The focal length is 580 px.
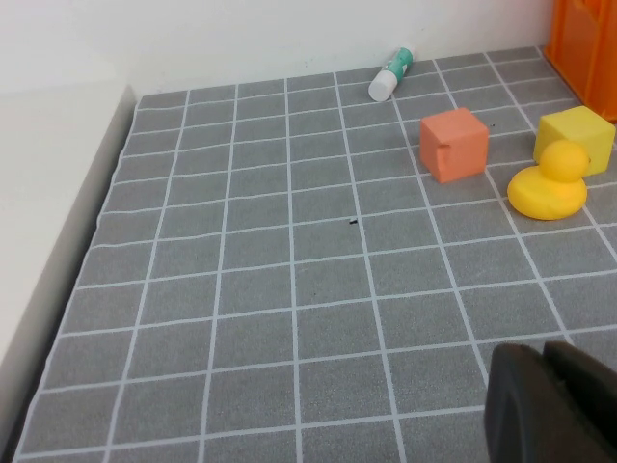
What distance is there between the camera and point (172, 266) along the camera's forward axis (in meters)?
0.39

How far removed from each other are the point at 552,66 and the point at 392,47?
0.14 meters

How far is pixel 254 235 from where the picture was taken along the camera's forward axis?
15.71 inches

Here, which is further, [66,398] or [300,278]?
[300,278]

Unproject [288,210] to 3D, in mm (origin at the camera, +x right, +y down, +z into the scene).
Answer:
(-12, -20, 415)

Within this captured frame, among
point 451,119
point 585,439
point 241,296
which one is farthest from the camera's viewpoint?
point 451,119

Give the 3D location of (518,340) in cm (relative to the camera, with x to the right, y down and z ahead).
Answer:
(11.2, 5.4, 30.9)

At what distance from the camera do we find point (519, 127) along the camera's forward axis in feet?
1.49

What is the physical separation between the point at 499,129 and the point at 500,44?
139 millimetres

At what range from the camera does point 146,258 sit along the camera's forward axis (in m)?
0.40

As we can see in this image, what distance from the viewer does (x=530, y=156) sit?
1.397 ft

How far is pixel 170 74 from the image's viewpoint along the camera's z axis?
0.57 metres

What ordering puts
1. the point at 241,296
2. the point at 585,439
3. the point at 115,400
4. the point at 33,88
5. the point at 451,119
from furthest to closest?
the point at 33,88
the point at 451,119
the point at 241,296
the point at 115,400
the point at 585,439

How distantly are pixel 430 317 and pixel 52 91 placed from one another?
45.8 centimetres

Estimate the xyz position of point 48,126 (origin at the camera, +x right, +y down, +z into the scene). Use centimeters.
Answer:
(-23.3, -10.2, 53.4)

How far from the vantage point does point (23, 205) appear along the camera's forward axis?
1.456 ft

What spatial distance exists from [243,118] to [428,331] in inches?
11.22

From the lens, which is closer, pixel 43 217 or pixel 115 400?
pixel 115 400

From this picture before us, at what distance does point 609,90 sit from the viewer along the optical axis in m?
0.43

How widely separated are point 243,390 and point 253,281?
8.0 centimetres

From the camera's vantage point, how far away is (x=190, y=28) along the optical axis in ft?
1.78

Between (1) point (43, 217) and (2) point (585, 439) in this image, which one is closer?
(2) point (585, 439)

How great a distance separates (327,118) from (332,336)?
0.782ft
